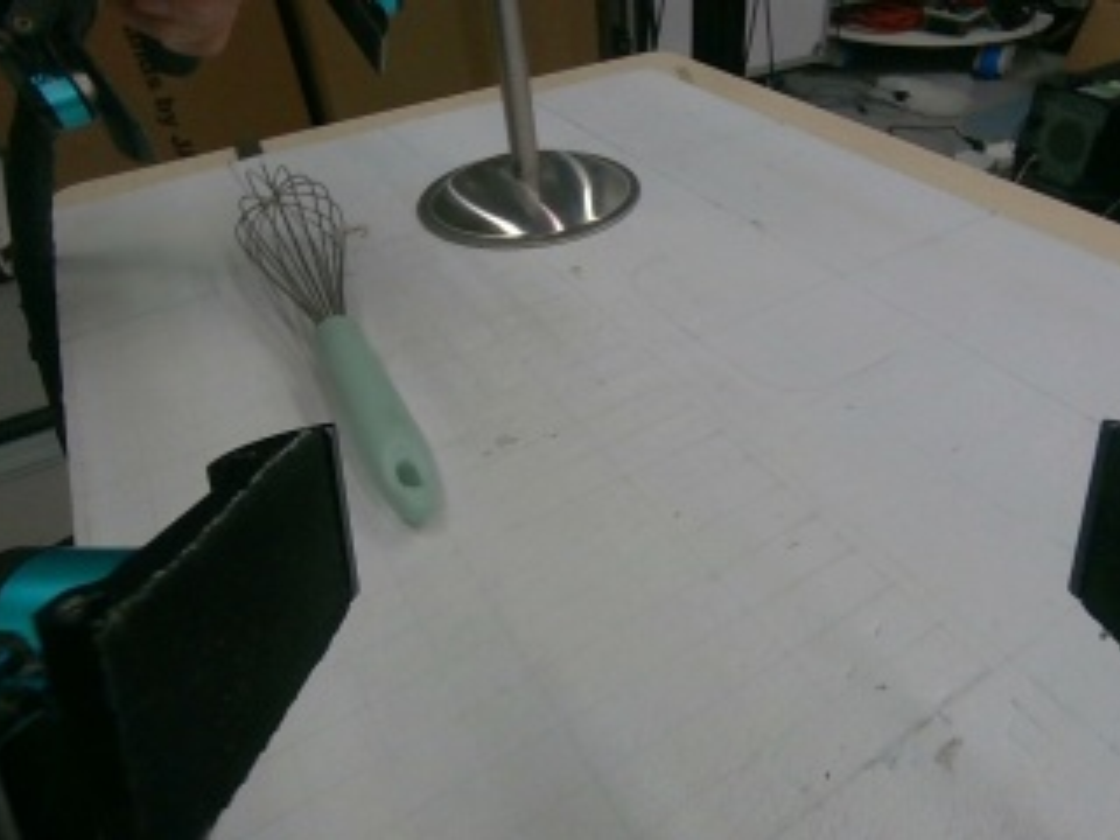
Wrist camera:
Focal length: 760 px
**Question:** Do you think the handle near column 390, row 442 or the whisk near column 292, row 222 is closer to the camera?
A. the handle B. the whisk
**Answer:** A. the handle

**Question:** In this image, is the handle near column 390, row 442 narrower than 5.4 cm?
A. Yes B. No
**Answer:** A. Yes

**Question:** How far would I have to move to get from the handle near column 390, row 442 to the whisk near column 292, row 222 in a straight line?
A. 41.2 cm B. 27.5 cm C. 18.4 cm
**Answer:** B. 27.5 cm

